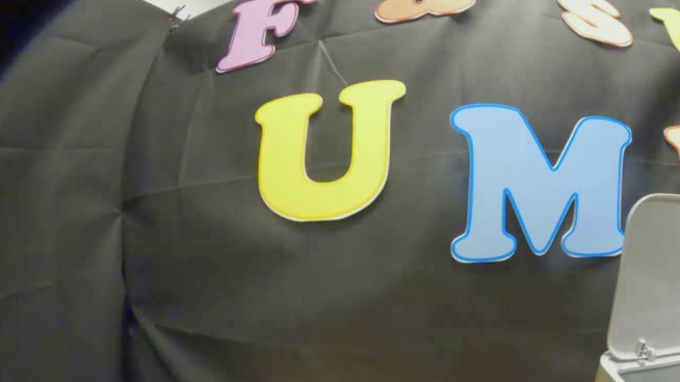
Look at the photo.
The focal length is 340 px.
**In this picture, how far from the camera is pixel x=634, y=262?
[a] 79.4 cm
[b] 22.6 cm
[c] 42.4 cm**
b

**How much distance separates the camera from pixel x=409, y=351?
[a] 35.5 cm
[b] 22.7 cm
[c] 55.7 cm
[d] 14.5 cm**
c

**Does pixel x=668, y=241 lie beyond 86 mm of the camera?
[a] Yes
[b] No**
a

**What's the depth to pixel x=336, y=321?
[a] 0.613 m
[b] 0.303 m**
a

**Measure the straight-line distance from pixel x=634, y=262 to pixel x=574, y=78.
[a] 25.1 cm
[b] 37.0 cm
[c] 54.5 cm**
c

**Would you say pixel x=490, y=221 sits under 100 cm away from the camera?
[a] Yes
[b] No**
a

